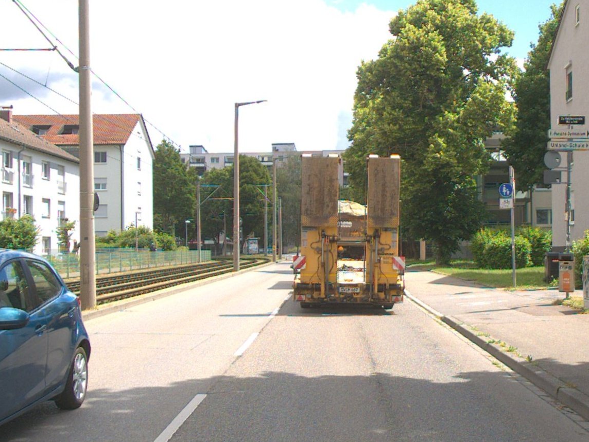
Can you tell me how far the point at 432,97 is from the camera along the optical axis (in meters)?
49.8

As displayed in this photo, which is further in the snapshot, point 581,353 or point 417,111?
point 417,111

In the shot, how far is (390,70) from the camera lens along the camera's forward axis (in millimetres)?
49642

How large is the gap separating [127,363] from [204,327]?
481 cm

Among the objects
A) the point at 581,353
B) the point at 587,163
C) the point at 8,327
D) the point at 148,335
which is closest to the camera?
the point at 8,327

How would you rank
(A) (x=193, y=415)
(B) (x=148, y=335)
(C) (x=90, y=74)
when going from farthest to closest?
(C) (x=90, y=74) > (B) (x=148, y=335) > (A) (x=193, y=415)

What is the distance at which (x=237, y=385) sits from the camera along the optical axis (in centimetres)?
913

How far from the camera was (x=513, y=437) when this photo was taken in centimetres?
664

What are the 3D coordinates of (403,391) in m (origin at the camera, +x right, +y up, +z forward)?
(1.15, -1.72, 8.71)

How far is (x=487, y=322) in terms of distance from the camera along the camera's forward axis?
15.4 metres

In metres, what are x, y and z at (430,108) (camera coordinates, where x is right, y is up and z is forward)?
(8.33, 6.56, 50.56)

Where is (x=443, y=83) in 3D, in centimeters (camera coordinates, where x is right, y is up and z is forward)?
(903, 794, 5019)

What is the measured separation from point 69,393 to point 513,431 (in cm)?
427

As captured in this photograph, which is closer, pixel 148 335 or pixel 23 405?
pixel 23 405

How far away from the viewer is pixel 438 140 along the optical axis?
154 feet

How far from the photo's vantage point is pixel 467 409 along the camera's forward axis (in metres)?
7.81

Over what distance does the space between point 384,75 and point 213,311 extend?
35897 millimetres

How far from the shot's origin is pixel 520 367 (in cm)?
1045

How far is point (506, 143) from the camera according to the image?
53031 millimetres

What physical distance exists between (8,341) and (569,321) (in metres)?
11.3

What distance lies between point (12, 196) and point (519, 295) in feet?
146

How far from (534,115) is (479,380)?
43.9m

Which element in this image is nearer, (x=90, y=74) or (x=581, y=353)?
(x=581, y=353)
